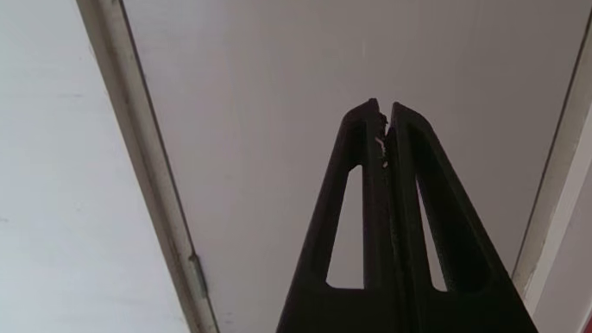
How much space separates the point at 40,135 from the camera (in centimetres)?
70.1

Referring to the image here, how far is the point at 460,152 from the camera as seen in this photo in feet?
2.326

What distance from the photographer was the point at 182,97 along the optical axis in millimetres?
681

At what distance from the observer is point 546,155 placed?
0.706 metres

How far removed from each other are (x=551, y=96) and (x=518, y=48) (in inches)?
3.25

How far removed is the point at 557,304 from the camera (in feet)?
2.803

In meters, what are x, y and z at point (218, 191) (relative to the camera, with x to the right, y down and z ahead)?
(-0.105, 0.032, 0.787)

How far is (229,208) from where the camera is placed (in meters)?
0.808

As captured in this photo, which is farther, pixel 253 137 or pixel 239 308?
pixel 239 308

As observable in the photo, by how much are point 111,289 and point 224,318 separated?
201 millimetres

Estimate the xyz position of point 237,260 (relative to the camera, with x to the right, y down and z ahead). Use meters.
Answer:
(-0.089, 0.143, 0.888)

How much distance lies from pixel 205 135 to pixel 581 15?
457 mm

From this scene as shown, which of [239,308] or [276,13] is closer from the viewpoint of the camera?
[276,13]

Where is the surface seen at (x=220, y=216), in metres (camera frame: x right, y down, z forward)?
(-0.107, 0.070, 0.820)

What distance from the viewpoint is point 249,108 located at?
68.6 centimetres

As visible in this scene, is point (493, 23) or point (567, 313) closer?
point (493, 23)

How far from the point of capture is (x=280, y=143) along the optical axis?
0.719m

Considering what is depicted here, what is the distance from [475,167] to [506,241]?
163mm

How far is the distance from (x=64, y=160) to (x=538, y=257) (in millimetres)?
676

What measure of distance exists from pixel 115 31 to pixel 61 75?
78 mm

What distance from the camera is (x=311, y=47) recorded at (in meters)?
0.622
